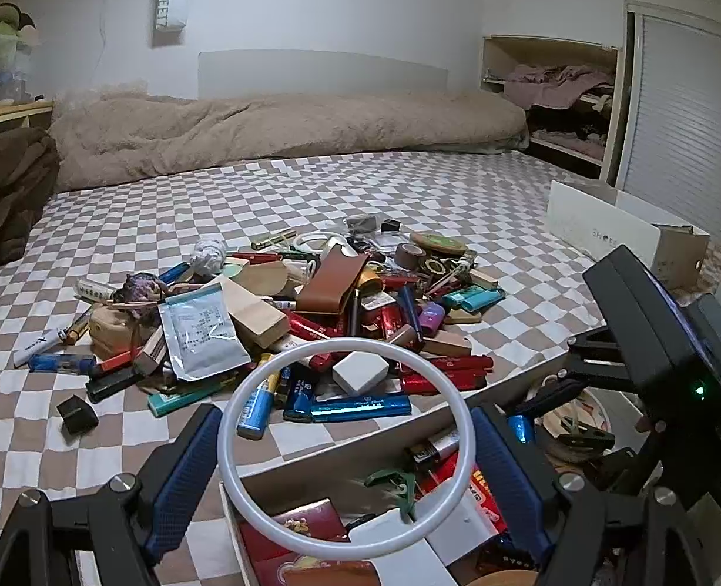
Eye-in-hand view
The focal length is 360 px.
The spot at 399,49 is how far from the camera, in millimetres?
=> 1381mm.
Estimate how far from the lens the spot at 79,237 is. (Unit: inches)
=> 21.3in.
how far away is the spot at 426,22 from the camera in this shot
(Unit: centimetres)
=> 135.9cm.
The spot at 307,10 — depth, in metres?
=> 1.131m.
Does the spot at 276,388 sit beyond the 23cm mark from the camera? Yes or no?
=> Yes.
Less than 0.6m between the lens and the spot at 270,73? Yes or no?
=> No.
